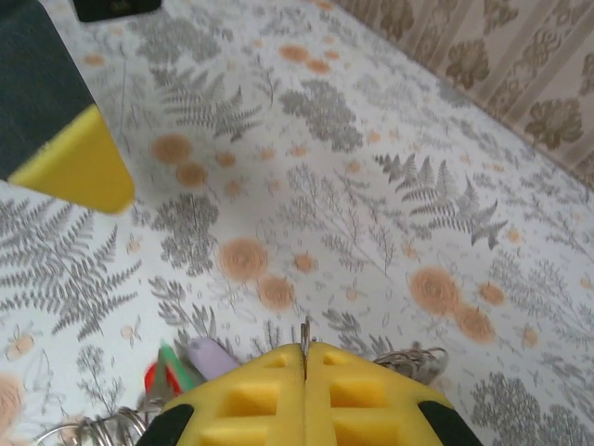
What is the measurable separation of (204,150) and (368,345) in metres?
0.248

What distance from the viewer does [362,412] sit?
0.199ft

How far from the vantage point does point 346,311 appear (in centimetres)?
30.2

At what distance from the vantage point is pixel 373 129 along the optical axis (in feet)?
1.429

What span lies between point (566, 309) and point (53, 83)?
41.4 centimetres

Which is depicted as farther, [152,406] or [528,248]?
[528,248]

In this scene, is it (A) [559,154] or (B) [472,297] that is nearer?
(B) [472,297]

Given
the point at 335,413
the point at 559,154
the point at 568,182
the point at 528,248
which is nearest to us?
the point at 335,413

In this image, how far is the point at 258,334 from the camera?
11.04 inches

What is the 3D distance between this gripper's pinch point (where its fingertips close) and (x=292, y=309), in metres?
0.206

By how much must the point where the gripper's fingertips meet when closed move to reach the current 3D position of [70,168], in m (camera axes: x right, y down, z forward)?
(-0.076, -0.053, 0.024)

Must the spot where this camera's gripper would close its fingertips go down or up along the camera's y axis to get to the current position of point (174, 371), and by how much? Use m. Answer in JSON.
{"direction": "down", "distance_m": 0.063}

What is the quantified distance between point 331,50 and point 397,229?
12.01 inches

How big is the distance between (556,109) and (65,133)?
1.765 ft

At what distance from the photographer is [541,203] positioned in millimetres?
409

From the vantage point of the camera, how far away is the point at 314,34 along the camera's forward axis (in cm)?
53.7

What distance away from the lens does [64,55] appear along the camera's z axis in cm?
11.2

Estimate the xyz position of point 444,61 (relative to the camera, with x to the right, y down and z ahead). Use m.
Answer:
(0.217, -0.242, 0.540)

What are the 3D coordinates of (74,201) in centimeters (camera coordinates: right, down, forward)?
(-7.8, -0.7, 12.4)

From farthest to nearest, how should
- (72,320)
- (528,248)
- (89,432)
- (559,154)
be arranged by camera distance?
1. (559,154)
2. (528,248)
3. (72,320)
4. (89,432)

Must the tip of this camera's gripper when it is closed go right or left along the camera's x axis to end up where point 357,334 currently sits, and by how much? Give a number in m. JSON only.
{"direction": "right", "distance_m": 0.046}

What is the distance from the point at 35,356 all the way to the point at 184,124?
10.00 inches

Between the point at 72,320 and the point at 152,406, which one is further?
the point at 72,320

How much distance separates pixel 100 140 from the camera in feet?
0.397

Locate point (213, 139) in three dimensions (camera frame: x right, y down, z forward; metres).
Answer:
(-0.093, -0.089, 0.387)

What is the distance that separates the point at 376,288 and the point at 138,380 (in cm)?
19.9

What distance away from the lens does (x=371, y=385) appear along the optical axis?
0.230 feet
